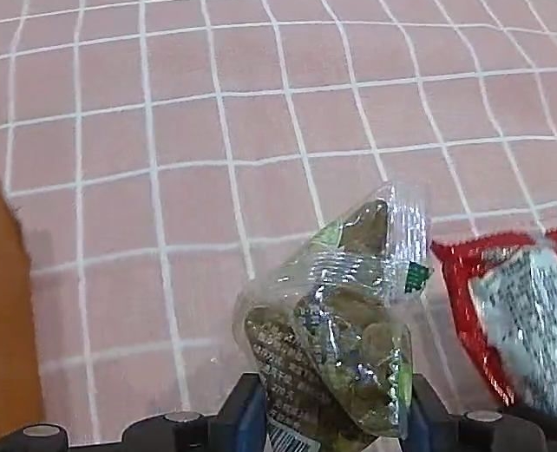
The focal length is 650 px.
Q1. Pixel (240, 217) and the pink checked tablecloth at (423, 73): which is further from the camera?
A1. pink checked tablecloth at (423, 73)

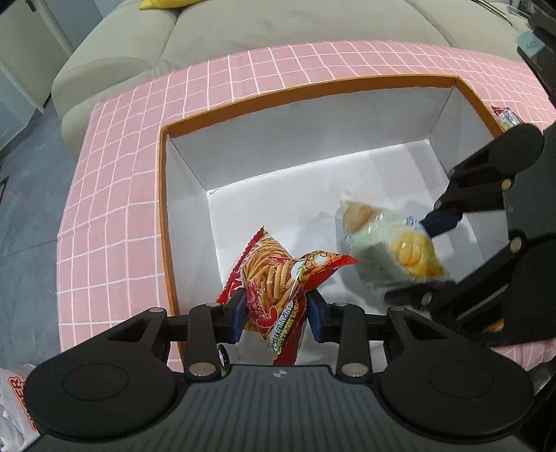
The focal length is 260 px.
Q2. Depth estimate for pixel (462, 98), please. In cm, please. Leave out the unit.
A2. 18.9

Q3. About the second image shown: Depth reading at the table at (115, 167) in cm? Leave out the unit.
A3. 32.4

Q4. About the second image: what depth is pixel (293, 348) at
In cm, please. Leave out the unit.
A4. 12.9

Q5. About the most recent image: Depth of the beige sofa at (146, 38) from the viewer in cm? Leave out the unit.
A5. 45.6

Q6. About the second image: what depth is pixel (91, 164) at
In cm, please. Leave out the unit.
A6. 33.8

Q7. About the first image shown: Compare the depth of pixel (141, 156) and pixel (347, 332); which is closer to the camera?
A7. pixel (347, 332)

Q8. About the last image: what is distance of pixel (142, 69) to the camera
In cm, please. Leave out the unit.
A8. 44.6

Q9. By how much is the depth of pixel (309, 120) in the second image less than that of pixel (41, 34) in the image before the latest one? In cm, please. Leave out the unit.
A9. 14.1

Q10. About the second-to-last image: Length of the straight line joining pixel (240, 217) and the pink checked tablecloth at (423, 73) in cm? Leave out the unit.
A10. 14.6

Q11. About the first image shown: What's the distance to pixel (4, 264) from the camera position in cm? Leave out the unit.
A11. 23.4

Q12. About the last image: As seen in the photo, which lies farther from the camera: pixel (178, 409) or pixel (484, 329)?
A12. pixel (484, 329)

